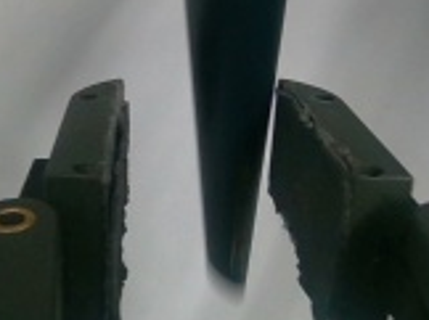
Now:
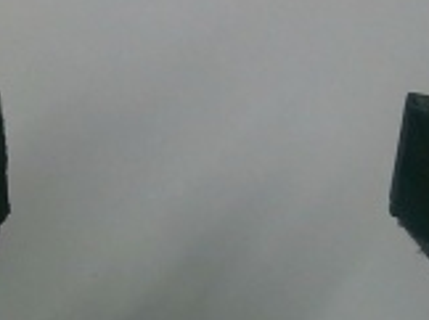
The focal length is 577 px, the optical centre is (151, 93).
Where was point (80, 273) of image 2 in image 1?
out of view
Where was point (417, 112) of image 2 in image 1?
on the gripper
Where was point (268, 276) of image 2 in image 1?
out of view
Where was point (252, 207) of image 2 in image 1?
out of view
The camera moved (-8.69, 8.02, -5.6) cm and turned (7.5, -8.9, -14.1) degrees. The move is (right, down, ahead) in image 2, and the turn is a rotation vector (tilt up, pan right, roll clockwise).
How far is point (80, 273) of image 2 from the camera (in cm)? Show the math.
In image 1: out of view, so can't triangulate
Depth ~ 17.3 cm
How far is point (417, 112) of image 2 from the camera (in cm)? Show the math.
In image 1: it moves with the camera, so can't triangulate
Depth ~ 9.3 cm
